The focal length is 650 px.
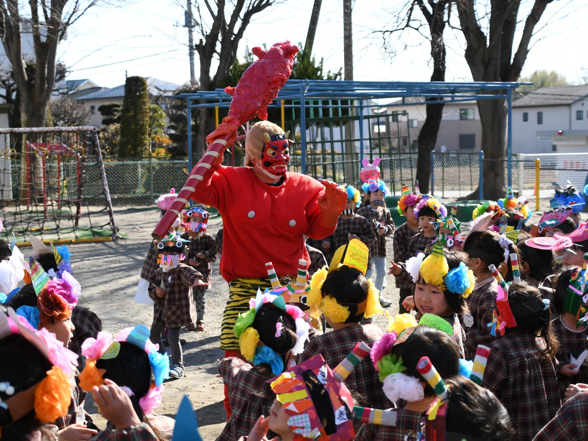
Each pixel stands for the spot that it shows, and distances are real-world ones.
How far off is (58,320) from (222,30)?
63.0 ft

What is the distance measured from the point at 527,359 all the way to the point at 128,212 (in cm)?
1671

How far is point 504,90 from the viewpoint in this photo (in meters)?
15.8

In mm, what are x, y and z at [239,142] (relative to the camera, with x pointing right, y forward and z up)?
(-1471, 17530, 2107)

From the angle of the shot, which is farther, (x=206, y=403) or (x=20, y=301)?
(x=206, y=403)

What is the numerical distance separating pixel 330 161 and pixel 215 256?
11.9 metres

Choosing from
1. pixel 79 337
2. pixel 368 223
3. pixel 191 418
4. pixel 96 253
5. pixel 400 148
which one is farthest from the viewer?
pixel 400 148

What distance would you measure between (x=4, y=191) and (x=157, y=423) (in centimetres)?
1785

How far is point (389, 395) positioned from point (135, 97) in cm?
2279

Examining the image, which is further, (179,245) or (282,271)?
(179,245)

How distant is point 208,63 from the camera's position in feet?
67.6

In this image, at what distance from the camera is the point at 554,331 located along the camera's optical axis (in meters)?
3.42

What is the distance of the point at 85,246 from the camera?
41.5 ft

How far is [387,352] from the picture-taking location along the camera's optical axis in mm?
2373

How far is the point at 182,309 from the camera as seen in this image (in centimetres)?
551

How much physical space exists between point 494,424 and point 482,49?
15.6 metres

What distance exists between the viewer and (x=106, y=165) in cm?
2037

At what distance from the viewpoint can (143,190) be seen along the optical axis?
20.7m

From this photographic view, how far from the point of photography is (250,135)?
4.17 meters

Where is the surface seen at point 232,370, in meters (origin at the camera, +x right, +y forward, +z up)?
(-0.30, 3.09, -0.71)

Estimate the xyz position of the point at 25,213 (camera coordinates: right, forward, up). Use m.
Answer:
(-7.32, 17.60, 0.19)

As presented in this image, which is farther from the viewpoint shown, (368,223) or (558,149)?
(558,149)

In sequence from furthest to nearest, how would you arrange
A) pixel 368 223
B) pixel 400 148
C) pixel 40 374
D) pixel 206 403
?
pixel 400 148
pixel 368 223
pixel 206 403
pixel 40 374
